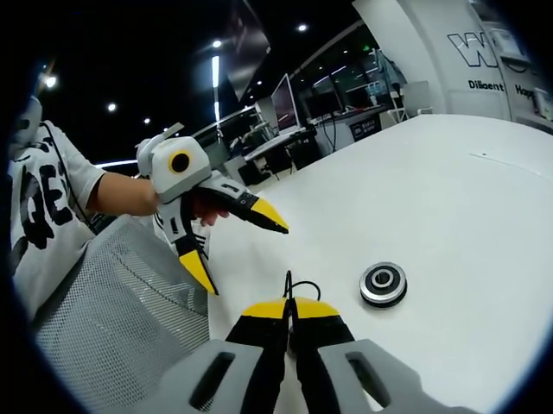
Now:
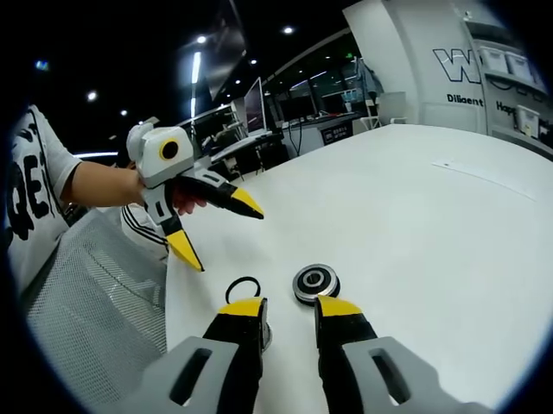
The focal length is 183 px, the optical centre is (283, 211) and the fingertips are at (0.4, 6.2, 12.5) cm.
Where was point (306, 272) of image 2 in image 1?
[374, 271]
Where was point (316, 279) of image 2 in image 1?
[385, 278]
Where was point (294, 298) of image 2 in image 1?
[359, 299]
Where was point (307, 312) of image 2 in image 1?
[372, 314]
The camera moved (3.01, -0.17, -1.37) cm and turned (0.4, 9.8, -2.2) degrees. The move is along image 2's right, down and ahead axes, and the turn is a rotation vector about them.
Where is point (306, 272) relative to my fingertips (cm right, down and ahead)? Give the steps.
Same point in image 1: (374, 271)
Lens distortion: too large to triangulate
Estimated depth ≈ 16.9 cm
Right of the camera ≈ 2.2 cm
Down from the camera ≈ 5.9 cm
Offset = (right, down, depth) - fingertips = (2.2, 5.9, 16.9) - (0.4, 6.2, 12.5) = (1.8, -0.3, 4.4) cm
Would closing now pinch that exact spot? no
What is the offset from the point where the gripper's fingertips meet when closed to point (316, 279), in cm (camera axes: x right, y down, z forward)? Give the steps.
Same point in image 1: (385, 278)
Lens distortion: too large to triangulate
Estimated depth ≈ 15.9 cm
Right of the camera ≈ 3.0 cm
Down from the camera ≈ 6.2 cm
Offset = (right, down, depth) - fingertips = (3.0, 6.2, 15.9) - (0.4, 6.2, 12.5) = (2.6, 0.0, 3.4) cm
Would closing now pinch that exact spot? no
